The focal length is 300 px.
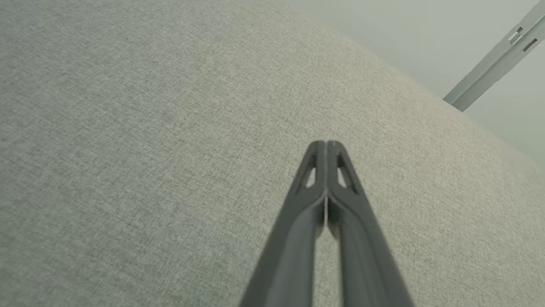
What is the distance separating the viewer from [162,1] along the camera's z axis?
0.283 metres

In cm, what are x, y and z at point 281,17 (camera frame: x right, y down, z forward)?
(1.2, -17.3, 36.1)

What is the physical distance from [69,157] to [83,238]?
4.6 cm

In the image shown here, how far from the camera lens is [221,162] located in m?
0.194

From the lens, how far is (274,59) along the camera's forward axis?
0.938 feet

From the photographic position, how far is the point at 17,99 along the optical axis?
175mm

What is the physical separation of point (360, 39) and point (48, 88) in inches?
26.49

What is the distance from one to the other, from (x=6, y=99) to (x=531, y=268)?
0.411m

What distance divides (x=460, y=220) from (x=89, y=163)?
0.278 meters

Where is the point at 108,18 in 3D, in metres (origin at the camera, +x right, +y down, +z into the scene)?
(-0.129, -0.107, 0.240)

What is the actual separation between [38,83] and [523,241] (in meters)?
0.413

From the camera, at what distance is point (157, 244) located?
15.8 cm

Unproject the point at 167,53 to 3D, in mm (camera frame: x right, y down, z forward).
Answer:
(-81, -79, 237)

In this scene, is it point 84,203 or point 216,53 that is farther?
point 216,53

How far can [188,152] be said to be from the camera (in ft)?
0.626

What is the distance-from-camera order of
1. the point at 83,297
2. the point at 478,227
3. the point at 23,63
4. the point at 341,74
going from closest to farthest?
the point at 83,297 → the point at 23,63 → the point at 478,227 → the point at 341,74

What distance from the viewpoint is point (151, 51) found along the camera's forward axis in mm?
232

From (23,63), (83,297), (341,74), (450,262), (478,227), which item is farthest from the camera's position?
(341,74)

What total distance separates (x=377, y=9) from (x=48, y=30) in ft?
2.105

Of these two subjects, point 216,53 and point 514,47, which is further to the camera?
point 514,47

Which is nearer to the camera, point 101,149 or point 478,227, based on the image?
point 101,149

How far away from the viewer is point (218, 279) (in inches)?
6.23

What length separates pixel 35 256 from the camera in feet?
0.461
